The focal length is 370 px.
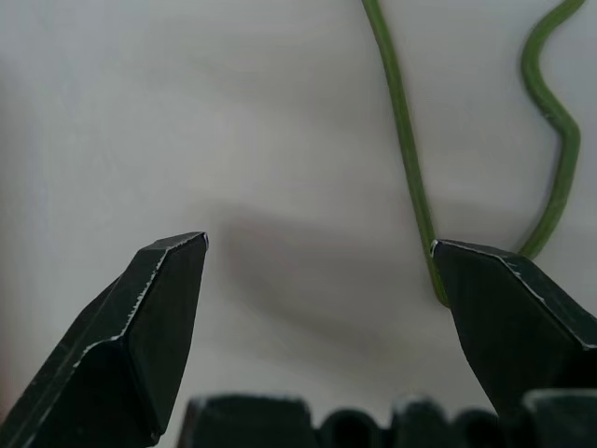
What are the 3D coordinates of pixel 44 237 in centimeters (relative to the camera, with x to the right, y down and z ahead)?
(-8.4, 0.5, 12.3)

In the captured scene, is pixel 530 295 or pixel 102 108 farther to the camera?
pixel 102 108

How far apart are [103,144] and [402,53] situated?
0.101 metres

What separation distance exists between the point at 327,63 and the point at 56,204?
0.101 meters

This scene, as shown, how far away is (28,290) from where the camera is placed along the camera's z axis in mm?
123

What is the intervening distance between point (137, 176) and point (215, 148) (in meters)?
0.028

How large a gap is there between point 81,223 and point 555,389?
0.436 ft

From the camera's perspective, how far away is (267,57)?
118 millimetres

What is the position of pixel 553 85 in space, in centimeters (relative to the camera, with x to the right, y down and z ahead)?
(7.9, -4.2, 11.1)

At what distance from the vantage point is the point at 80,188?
0.123m

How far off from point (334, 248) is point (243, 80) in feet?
0.202

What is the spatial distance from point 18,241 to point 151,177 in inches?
1.99

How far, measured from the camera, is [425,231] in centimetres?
11.5

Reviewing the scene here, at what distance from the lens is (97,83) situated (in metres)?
0.122

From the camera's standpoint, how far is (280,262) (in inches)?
4.66

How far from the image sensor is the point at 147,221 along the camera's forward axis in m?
0.121

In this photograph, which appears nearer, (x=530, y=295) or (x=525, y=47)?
(x=530, y=295)

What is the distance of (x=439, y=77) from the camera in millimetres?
113

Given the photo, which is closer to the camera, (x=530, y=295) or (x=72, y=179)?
(x=530, y=295)

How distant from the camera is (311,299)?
0.386ft

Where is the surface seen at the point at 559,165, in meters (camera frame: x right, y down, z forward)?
(0.082, -0.018, 0.112)
